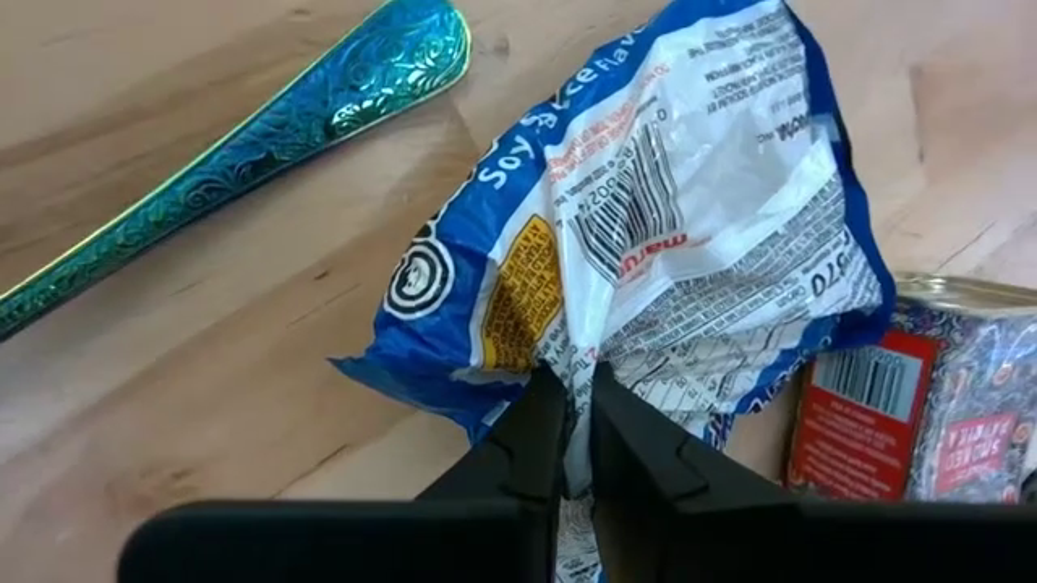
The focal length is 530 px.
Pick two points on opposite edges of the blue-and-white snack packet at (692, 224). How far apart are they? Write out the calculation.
Physical size ≈ 10.6 cm
Opposite edges: (423, 407), (841, 124)
Size in the image = sqrt((841 - 423)^2 + (407 - 124)^2) = 505 px
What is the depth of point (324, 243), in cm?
11.2
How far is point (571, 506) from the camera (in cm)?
9.3
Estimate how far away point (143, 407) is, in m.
0.106
